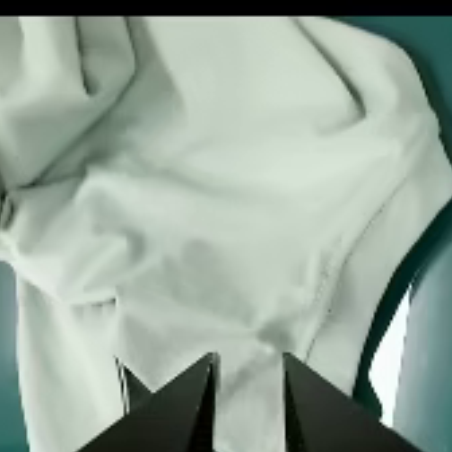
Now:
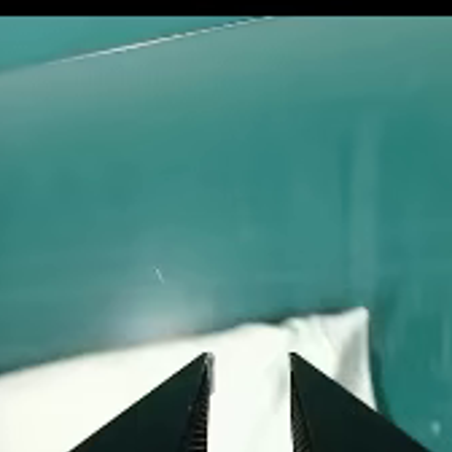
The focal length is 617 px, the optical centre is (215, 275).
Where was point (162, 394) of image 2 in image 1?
on the gripper
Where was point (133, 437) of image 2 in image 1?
on the gripper
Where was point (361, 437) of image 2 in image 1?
on the gripper
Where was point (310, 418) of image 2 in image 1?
on the gripper
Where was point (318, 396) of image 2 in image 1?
on the gripper
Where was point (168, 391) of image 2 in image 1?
on the gripper
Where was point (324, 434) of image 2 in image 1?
on the gripper
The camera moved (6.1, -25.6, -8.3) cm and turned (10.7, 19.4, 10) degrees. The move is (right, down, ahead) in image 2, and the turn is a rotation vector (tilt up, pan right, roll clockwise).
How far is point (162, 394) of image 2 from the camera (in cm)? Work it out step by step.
Match in image 1: it moves with the camera, so can't triangulate
Estimated depth ≈ 13.5 cm
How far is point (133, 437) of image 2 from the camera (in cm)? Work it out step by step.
Match in image 1: it moves with the camera, so can't triangulate
Estimated depth ≈ 11.3 cm
